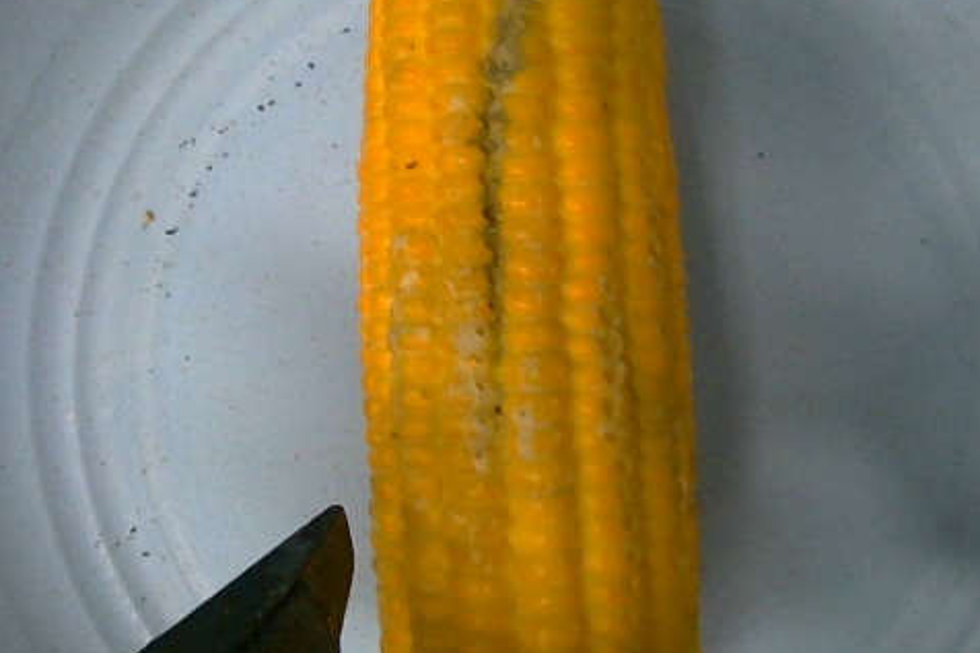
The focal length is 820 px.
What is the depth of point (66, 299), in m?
0.143
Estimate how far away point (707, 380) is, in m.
0.148
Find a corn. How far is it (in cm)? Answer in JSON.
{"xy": [532, 417], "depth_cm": 9.8}
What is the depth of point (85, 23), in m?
0.131
